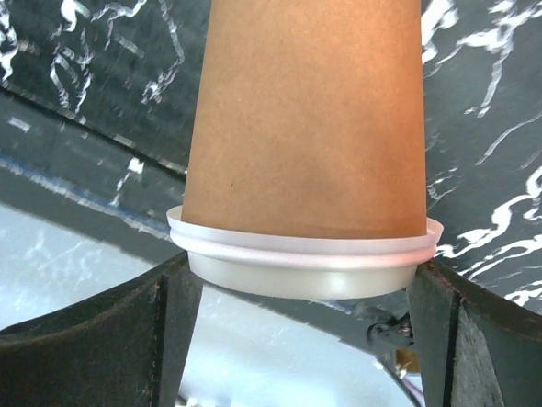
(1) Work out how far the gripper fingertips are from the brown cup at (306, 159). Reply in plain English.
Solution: roughly 56 millimeters
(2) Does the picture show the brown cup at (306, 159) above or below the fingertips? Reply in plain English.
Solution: In the picture, the brown cup at (306, 159) is above the fingertips.
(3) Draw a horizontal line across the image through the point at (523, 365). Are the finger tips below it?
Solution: no
